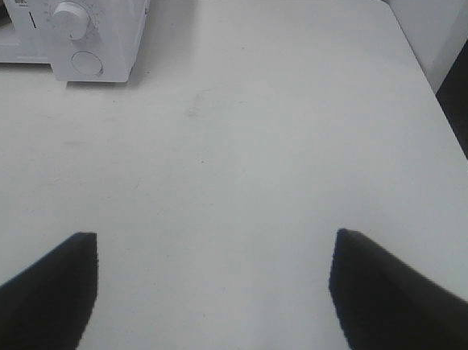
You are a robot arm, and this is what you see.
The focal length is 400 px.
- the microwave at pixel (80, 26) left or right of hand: Left.
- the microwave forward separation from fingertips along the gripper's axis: 365 mm.
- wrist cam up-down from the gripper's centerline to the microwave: 47 mm up.
